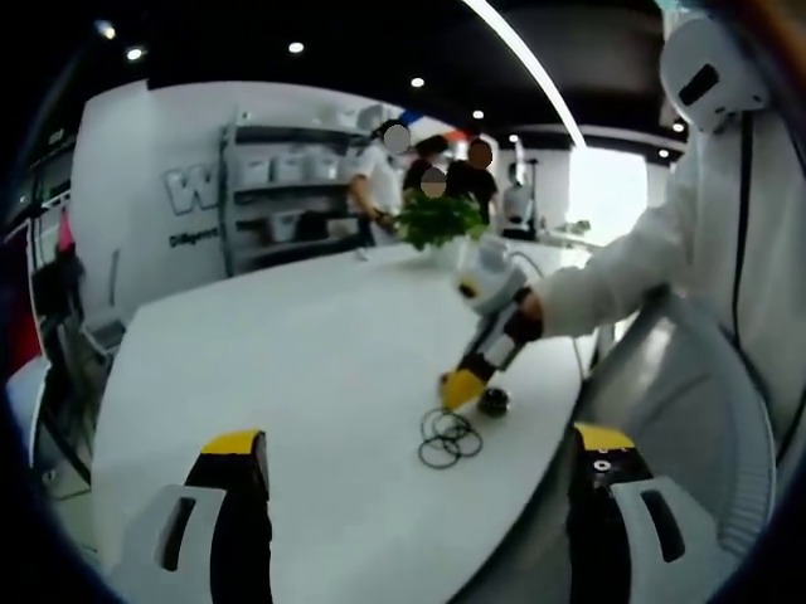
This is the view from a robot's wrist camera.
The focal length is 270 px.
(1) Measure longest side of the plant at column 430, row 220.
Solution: roughly 30.4 cm
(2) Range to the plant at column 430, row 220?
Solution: roughly 91.4 cm
